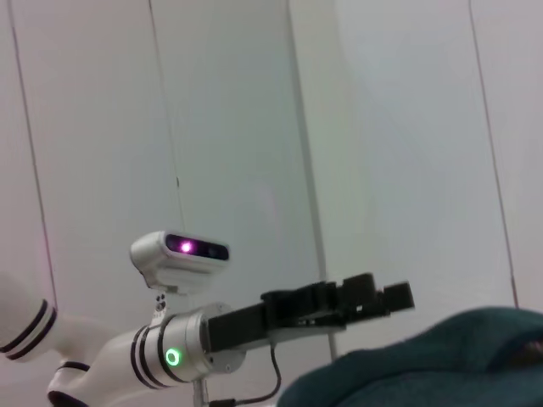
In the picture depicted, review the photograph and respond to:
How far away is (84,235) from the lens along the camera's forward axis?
1.362 metres

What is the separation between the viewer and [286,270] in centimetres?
140.4

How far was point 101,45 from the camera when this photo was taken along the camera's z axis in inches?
52.51

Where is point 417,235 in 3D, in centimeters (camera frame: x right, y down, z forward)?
(23.2, 4.9, 84.9)

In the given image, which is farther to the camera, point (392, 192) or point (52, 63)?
point (52, 63)

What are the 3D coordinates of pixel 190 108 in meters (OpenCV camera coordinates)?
(-0.229, -0.255, 1.360)

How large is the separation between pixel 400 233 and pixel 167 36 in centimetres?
82.6

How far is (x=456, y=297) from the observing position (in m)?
0.780

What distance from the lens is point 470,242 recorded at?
722 millimetres

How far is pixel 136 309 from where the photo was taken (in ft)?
4.531

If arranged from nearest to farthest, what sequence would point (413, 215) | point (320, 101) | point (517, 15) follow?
point (517, 15)
point (413, 215)
point (320, 101)

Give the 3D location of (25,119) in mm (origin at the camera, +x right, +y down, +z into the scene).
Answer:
(-647, -223, 1336)

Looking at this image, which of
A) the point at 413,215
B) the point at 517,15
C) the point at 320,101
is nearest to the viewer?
the point at 517,15

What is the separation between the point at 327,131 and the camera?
1223 mm

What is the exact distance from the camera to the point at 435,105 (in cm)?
74.0

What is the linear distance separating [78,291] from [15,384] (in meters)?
0.311

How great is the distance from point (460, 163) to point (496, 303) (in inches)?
7.63

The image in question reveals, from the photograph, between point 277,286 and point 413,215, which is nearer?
point 413,215

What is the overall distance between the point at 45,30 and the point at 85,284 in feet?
2.172

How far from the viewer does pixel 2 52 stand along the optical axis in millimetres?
1320

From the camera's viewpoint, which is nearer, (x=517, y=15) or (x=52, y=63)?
(x=517, y=15)

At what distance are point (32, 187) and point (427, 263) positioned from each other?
1.025 metres

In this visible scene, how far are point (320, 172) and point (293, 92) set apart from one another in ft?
0.760
